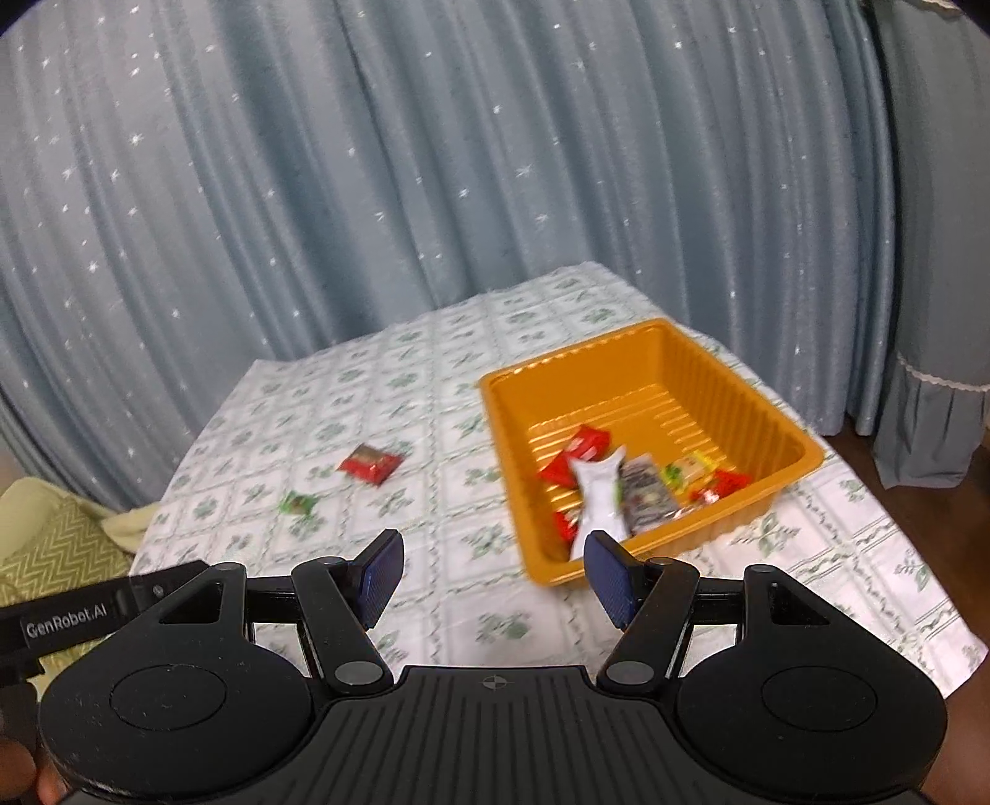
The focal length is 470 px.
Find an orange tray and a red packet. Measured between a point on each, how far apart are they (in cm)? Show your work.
Orange tray: pixel (644, 384), depth ~ 48.8 cm
Red packet: pixel (369, 465), depth ~ 48.7 cm
Offset across the image ~ 31.1 cm
Depth offset = 48.8 - 48.7 = 0.1 cm
Distance = sqrt(offset across the image**2 + depth offset**2) = sqrt(31.1**2 + 0.1**2) = 31.1 cm
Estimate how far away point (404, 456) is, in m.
0.52
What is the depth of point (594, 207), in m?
0.89
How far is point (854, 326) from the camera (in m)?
1.03
